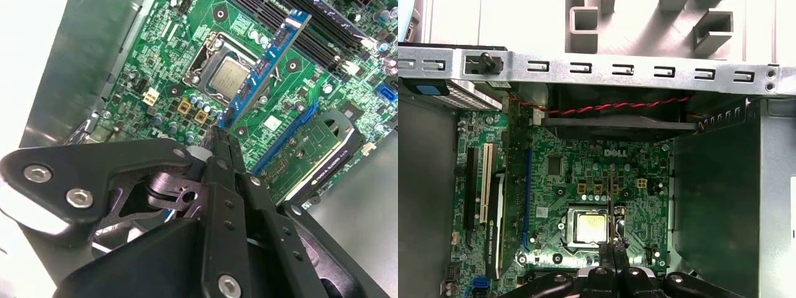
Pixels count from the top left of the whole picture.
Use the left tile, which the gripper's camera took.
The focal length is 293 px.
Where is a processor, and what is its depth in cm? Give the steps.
Location: (229, 78)
Edges: (219, 92), (239, 62)
Apparent size = √((239 − 219)² + (92 − 62)²) = 36 px
Physical size ≈ 3.0 cm
Depth = focal length × physical size / apparent size = 293 × 3.0 / 36 = 24.4 cm
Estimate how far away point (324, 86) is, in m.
0.256
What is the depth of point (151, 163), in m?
0.102
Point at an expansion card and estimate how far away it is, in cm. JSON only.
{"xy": [318, 148], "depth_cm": 22.5}
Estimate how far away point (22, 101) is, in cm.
12.7
